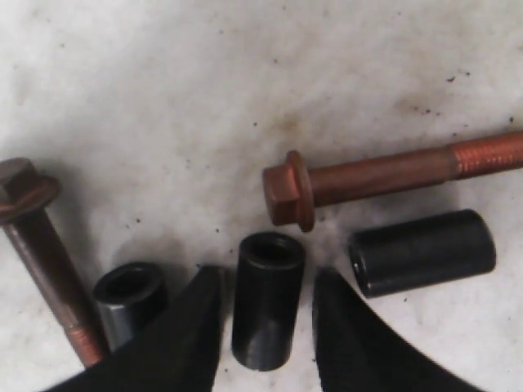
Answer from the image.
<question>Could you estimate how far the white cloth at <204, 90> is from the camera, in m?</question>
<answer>around 0.096 m</answer>
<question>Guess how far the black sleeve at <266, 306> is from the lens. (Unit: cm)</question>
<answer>around 10.5 cm</answer>
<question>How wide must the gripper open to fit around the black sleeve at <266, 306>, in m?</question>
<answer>around 0.018 m</answer>
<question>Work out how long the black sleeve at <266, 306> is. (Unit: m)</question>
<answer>around 0.039 m</answer>
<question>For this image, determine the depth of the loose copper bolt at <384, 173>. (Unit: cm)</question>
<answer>around 9.7 cm</answer>
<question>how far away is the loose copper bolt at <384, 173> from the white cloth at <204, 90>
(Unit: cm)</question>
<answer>around 4.8 cm</answer>
